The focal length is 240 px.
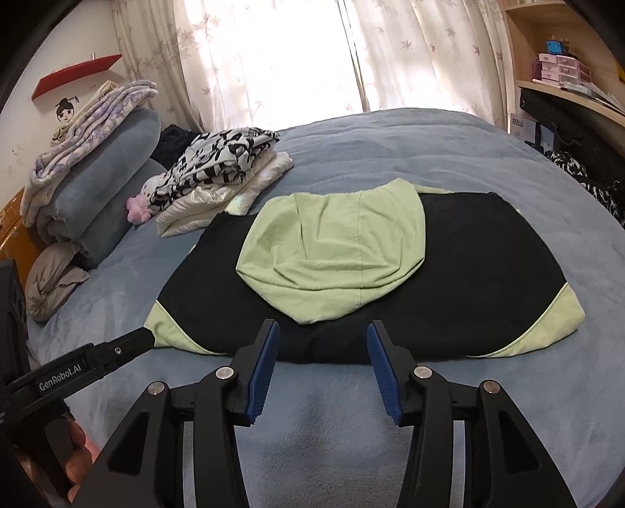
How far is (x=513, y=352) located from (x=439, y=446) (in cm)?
24.9

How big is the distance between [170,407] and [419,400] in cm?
8.2

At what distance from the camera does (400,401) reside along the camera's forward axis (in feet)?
0.21

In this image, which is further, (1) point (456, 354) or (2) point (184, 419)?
(1) point (456, 354)

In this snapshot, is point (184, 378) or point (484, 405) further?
point (184, 378)

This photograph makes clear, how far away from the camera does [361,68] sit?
1.12 m

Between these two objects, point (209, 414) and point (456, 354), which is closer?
point (209, 414)

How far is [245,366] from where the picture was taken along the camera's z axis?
0.260 ft

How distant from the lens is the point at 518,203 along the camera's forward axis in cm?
36.5

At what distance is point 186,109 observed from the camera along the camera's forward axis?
4.861 feet

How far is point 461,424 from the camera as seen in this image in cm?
16.5

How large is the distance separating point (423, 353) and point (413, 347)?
0.01m

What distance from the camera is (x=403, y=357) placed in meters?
0.08

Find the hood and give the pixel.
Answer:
[332, 250]

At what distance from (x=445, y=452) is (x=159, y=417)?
0.264 ft

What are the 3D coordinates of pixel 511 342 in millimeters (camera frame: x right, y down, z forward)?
(221, 87, 197)

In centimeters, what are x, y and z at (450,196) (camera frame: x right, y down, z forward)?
(26.7, -14.0, 41.3)

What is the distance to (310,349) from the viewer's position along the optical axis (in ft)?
0.86
